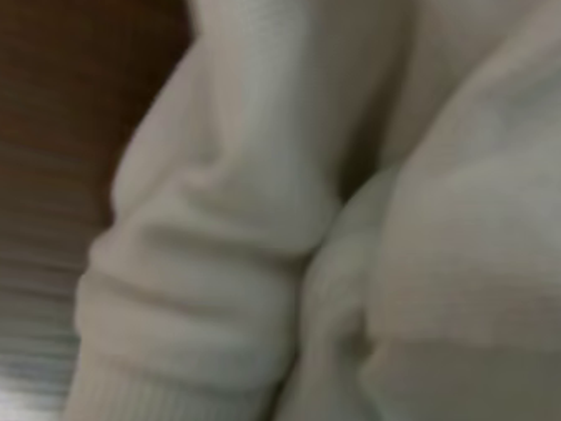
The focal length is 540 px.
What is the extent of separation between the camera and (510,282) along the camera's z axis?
0.054 m

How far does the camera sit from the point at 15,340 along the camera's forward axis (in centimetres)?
7.8

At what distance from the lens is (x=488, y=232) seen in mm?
54

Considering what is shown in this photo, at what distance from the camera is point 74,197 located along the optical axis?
69 mm

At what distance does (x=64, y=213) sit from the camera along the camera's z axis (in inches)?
2.74

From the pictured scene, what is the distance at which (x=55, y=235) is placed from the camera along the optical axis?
71 millimetres

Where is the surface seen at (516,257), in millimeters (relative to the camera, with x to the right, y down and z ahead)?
(24, 5, 54)

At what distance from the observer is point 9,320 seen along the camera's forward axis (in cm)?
7.6

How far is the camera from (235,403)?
0.065 m

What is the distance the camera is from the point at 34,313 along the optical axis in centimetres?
7.6
